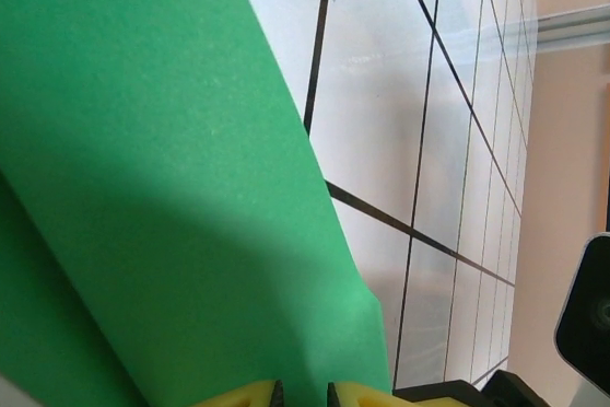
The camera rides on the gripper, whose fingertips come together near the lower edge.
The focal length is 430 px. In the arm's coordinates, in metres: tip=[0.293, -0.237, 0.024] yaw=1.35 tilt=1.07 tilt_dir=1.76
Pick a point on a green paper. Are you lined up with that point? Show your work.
Green paper: at (129, 103)
Spot straight below the gripper: (300, 399)
Gap right in the picture ≈ -0.036 m
Gap up in the picture ≈ 0.056 m
Picture right, in the arm's axes = (cos(yaw), sin(yaw)) = (cos(1.35), sin(1.35)) = (0.219, 0.976)
Picture up, in the arm's axes = (-sin(yaw), cos(yaw)) = (-0.976, 0.219)
Move = gap right * picture right + gap up * picture up = -0.036 * (0.219, 0.976) + 0.056 * (-0.976, 0.219) = (-0.063, -0.023) m
Target = tip + move = (0.293, -0.237) + (-0.063, -0.023) = (0.230, -0.260) m
Distance to move = sqrt((-0.063)^2 + (-0.023)^2) = 0.067 m
Lined up (within 0.02 m)? 0.067 >= 0.02, so no
